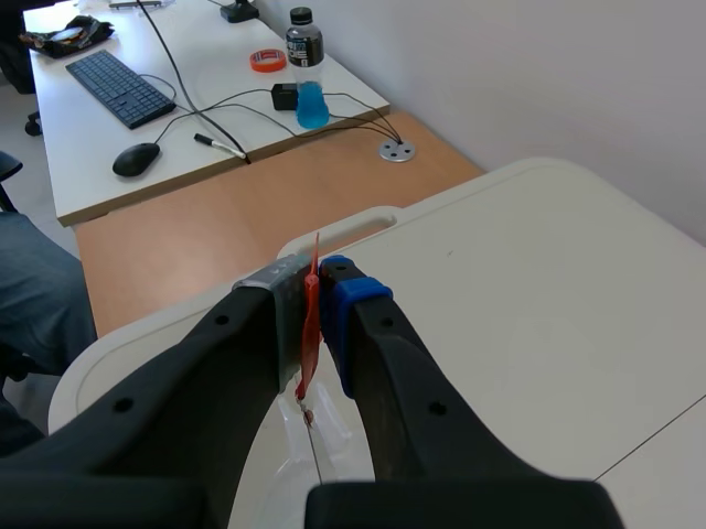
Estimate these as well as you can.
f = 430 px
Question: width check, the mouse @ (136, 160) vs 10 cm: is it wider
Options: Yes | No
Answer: No

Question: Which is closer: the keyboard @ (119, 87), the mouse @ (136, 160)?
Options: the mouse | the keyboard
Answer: the mouse

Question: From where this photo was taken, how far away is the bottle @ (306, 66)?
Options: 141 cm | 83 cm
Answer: 83 cm

